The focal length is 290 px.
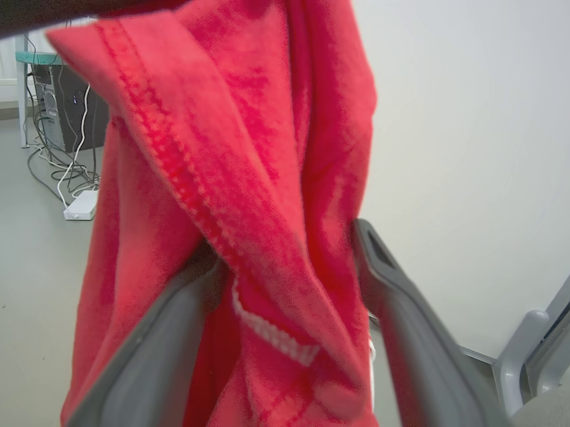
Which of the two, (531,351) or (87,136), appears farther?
(87,136)

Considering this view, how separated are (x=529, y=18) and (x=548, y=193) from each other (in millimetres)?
293

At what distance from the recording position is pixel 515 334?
602 mm

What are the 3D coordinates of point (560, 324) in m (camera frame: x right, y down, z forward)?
(0.571, 0.232, 0.559)

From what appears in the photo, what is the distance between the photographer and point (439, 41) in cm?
48.3

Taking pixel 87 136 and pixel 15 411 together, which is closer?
pixel 15 411

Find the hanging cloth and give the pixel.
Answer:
(250, 178)

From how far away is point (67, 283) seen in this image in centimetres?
81.6

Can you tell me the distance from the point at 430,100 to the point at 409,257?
33.3cm

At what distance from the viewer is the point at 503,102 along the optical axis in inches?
18.63

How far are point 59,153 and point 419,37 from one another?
6.201 ft

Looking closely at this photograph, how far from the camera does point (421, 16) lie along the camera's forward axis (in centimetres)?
48.1

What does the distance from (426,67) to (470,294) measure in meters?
0.481

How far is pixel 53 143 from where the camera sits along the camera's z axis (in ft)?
5.399

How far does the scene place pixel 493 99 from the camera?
47.8 cm

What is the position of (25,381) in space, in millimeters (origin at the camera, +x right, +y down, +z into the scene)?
(-518, 336, 570)

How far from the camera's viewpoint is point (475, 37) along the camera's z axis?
45.9 centimetres

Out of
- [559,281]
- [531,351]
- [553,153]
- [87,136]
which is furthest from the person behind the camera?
[87,136]
